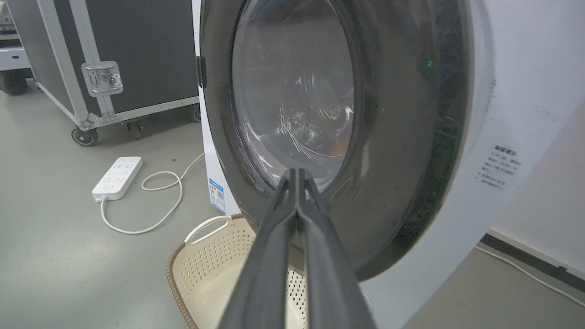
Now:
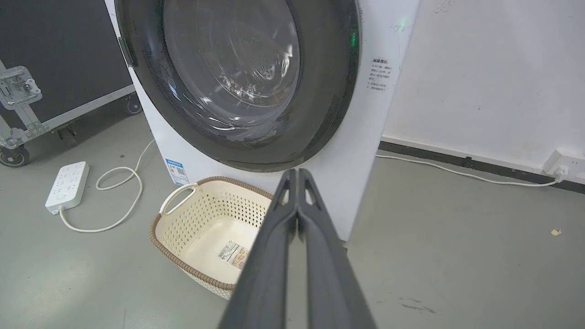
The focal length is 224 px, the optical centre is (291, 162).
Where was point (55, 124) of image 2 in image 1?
[126, 117]
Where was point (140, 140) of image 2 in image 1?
[194, 149]
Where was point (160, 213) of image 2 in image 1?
[185, 241]
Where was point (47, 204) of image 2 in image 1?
[94, 191]
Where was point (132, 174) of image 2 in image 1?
[177, 182]
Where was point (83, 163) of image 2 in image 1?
[138, 159]
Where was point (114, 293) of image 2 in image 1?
[117, 310]
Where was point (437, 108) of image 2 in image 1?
[531, 194]
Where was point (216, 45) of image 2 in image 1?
[289, 82]
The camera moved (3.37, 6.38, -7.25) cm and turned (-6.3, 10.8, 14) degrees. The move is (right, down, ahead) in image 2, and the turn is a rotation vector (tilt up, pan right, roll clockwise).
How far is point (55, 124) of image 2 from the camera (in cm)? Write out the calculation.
Match in image 1: (126, 117)
Lens distortion: too large to triangulate
Estimated depth ~ 88.5 cm
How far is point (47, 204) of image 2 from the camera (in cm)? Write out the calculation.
Match in image 1: (94, 191)
Lens distortion: too large to triangulate
Estimated depth ~ 70.0 cm
